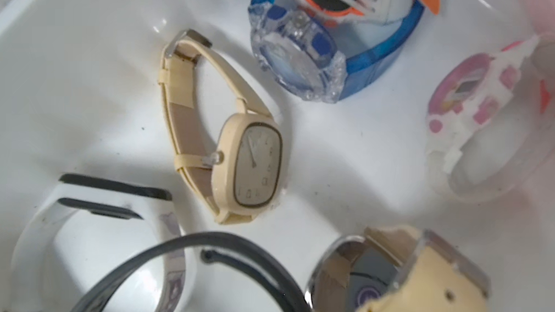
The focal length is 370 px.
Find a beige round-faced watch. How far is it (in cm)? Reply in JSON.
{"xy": [232, 175], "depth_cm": 12.3}
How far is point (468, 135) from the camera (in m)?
0.12
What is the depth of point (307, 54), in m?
0.12
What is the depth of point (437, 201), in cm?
14.2
